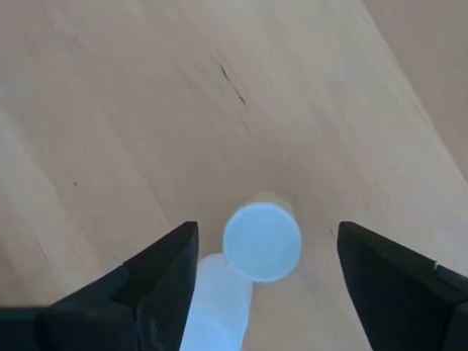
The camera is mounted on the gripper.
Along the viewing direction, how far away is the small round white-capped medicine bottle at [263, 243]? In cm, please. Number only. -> 10.8
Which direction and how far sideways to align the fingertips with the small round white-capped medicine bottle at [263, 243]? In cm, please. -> 0.3 to the left
